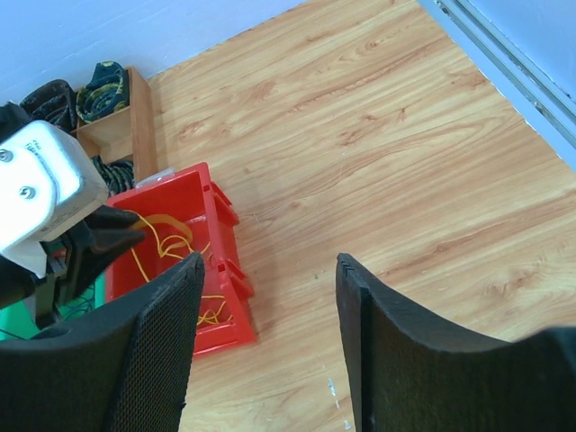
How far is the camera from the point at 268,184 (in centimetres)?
46.2

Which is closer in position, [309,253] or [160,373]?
[160,373]

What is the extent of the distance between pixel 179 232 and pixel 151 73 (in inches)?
12.10

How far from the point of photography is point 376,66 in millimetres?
498

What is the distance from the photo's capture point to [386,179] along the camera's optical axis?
0.422 metres

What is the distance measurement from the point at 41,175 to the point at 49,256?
58 millimetres

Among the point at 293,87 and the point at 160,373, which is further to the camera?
the point at 293,87

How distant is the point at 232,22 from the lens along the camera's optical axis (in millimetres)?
590

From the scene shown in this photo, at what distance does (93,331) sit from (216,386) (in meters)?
0.332

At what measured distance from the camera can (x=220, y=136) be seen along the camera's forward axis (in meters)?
0.519

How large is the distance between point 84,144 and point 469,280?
50.9cm

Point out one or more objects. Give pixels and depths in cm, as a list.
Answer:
- red bin (219,270): 34.0 cm
- metal rail (556,127): 41.9 cm

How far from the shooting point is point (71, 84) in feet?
1.927

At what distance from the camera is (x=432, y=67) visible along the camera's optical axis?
0.473 metres

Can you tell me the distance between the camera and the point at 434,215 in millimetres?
388

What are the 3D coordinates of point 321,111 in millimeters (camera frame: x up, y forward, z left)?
(133, 490, -43)

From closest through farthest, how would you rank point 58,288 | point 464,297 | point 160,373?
point 160,373 → point 58,288 → point 464,297

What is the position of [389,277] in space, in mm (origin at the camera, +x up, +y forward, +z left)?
(-59, 373, -98)
